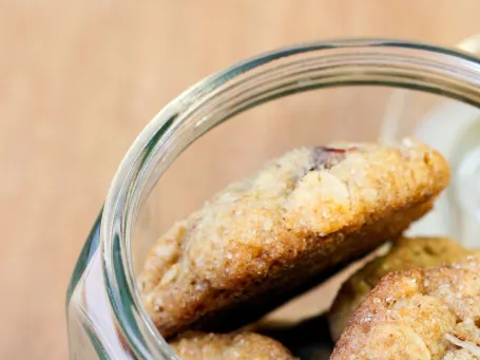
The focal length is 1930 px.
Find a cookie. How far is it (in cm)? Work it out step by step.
Pixel: (287, 231)
Endpoints: (144, 301), (441, 155)
Span in pixels = √((441 − 144)² + (301 − 155)²) = 331 px
True span ≈ 6.2 cm
Depth = focal length × true span ÷ span in pixels = 1930 × 6.2 ÷ 331 = 36.2 cm
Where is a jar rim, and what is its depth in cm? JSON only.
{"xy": [404, 76], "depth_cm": 38.7}
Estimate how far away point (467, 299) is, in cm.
36.1
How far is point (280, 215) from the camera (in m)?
0.353
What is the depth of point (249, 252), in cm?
35.0
